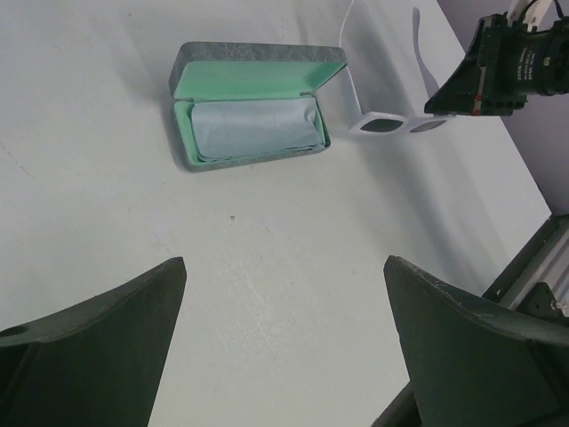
the surface at x=252, y=299 distance to camera ... 31.8 centimetres
the surface at x=107, y=110 camera depth ... 29.8 centimetres
the surface at x=527, y=132 depth ... 63.6 centimetres
